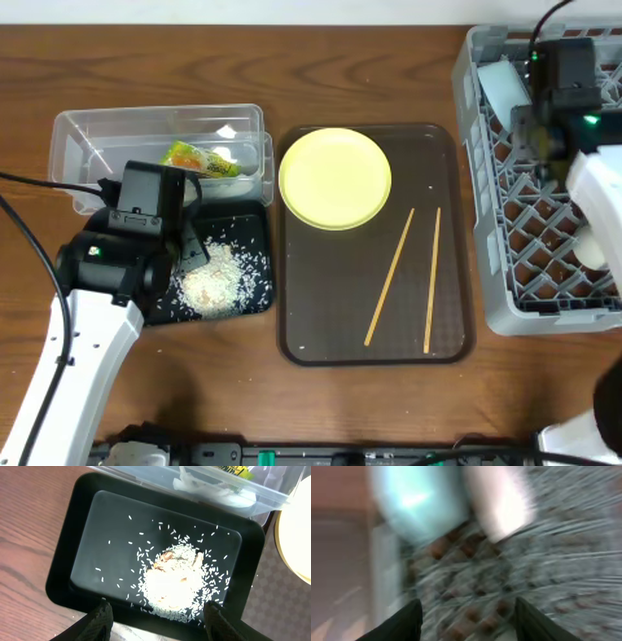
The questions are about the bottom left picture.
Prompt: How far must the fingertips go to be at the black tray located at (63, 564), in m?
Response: 0.193

